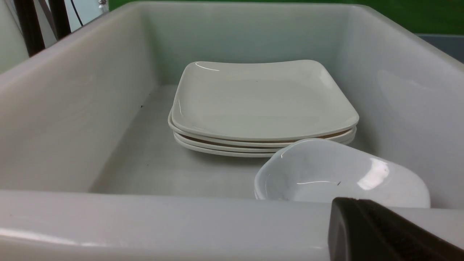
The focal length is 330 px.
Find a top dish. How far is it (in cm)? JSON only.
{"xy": [263, 101], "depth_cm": 47.3}
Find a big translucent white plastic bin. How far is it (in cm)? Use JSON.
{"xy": [232, 221], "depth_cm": 13.1}
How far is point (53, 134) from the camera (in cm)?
30.3
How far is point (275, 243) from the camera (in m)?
0.123
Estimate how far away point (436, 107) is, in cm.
30.2
